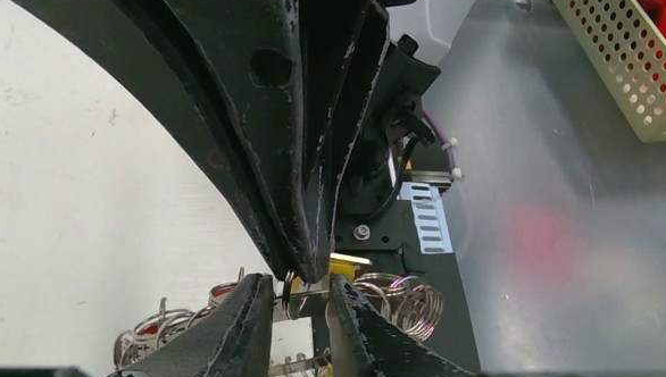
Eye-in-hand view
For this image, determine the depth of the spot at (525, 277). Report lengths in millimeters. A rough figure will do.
433

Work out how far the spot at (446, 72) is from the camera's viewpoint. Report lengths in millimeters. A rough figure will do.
557

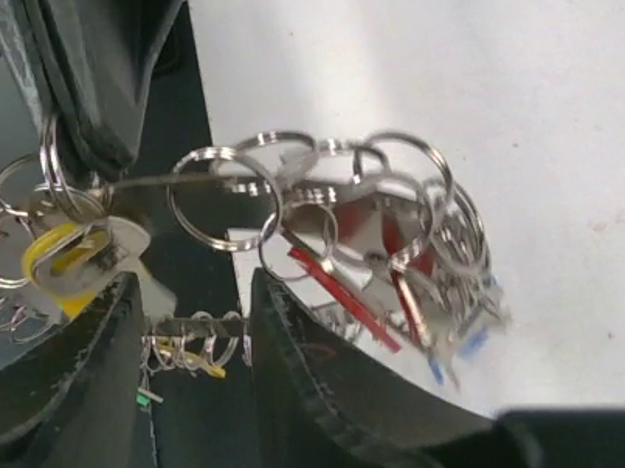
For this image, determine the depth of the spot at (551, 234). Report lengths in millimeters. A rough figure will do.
361

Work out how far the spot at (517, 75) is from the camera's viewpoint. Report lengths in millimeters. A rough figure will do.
403

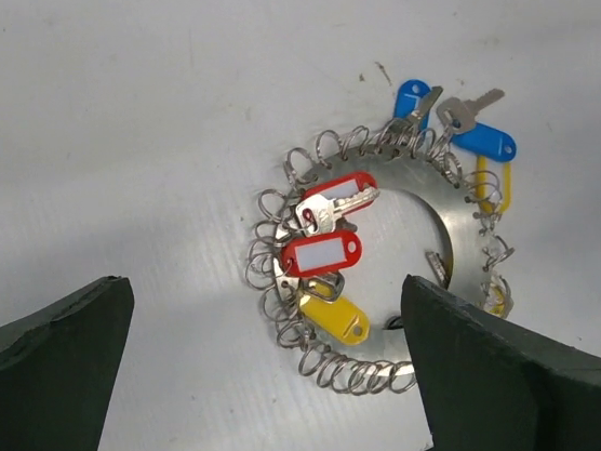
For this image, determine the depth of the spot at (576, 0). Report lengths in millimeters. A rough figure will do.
357

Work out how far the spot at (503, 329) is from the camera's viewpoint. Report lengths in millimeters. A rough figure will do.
101

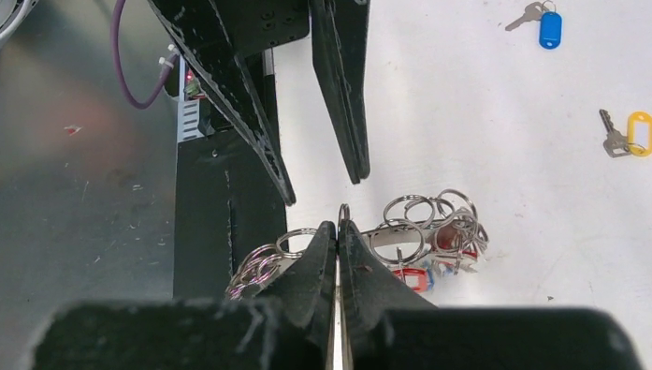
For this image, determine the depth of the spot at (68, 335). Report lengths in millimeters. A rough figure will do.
33

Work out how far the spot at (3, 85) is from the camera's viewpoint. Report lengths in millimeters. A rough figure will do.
592

